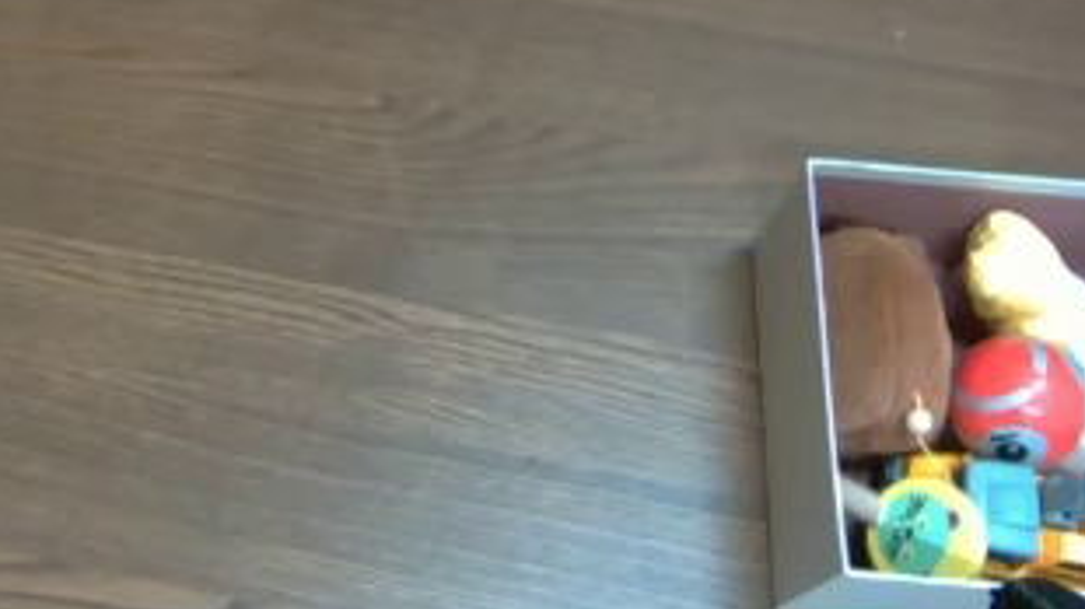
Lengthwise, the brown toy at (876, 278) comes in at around 10 centimeters.
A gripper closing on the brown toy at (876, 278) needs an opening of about 6 centimeters.
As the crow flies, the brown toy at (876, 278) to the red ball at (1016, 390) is 7 centimeters.
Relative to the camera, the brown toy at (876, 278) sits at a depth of 51 centimeters.
